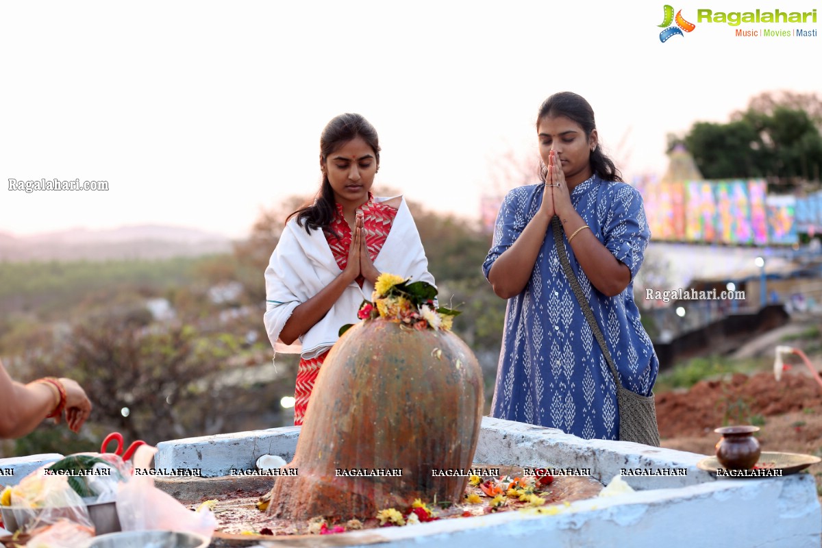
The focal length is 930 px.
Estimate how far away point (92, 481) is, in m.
3.082
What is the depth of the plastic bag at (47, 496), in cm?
292.6
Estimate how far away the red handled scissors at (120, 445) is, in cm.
336.0
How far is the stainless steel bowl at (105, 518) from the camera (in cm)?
296.7
